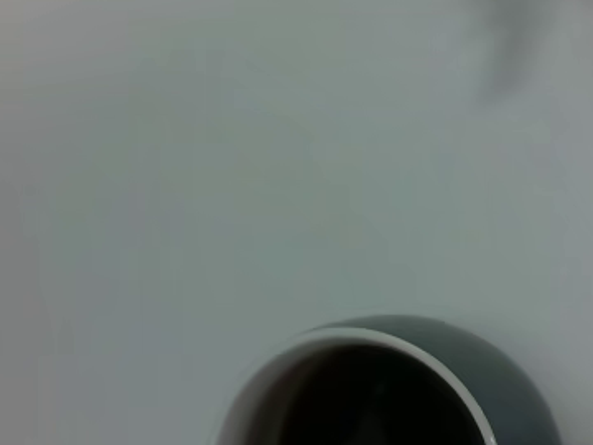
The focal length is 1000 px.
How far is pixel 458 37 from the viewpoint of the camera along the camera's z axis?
36.2cm

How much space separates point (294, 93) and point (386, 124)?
39 mm

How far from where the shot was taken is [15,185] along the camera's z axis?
16.46 inches

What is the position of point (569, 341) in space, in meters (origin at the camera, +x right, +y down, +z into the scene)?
(0.086, 0.038, 0.329)

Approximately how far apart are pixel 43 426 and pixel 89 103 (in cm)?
13.2

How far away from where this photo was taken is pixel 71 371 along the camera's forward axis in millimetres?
393

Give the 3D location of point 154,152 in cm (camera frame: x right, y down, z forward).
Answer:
(-5.6, -2.8, 39.2)

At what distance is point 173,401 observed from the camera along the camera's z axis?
0.37 meters

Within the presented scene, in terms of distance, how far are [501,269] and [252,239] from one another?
0.09m

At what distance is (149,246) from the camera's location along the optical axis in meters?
0.39

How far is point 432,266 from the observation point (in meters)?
0.34

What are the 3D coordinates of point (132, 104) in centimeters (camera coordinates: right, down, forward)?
(-6.6, -4.8, 40.0)

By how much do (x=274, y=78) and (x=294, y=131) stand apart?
0.077 ft

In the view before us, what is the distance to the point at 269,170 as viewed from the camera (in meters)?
0.37

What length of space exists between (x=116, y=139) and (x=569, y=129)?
0.17m

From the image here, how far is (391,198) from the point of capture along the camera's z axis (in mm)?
354

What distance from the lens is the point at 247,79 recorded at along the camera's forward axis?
1.262 feet

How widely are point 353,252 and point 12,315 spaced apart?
0.15 m
